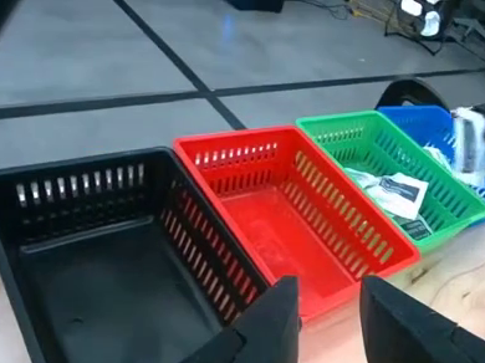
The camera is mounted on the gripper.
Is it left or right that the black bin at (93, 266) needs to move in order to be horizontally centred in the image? right
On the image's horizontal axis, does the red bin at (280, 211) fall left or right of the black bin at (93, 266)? right
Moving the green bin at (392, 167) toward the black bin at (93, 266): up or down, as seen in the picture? down
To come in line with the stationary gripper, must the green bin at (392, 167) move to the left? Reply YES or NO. YES
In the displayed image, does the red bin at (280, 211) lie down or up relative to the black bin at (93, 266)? up
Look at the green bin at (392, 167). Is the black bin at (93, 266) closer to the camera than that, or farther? closer
